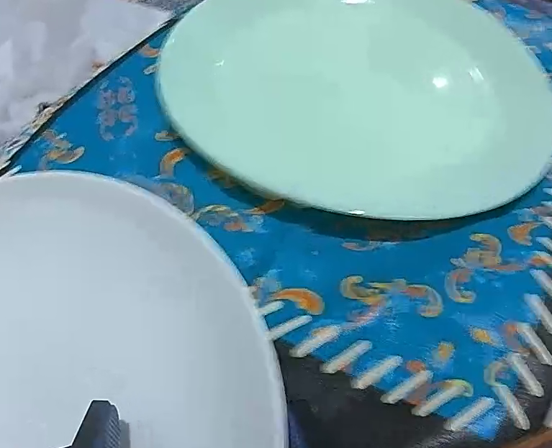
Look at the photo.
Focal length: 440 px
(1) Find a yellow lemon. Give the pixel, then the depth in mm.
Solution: I don't see any yellow lemon in this image.
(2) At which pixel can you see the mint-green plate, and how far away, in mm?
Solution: (359, 90), 194 mm
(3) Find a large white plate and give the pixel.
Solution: (35, 334)
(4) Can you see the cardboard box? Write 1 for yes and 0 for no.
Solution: 0
